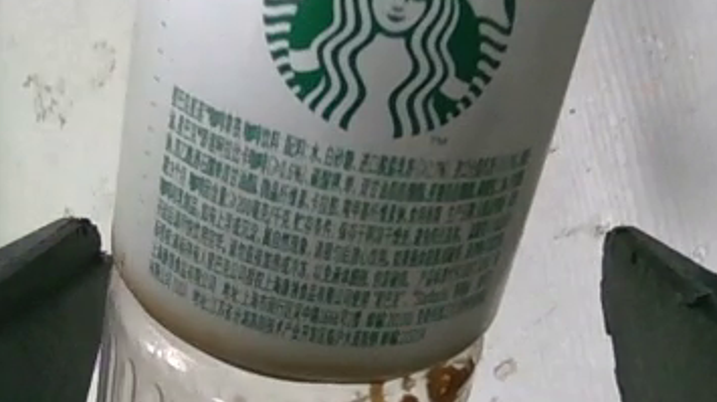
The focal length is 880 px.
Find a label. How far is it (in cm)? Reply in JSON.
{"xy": [350, 65], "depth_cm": 7.9}
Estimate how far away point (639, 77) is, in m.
0.33
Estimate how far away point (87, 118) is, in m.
0.46
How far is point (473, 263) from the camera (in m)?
0.09
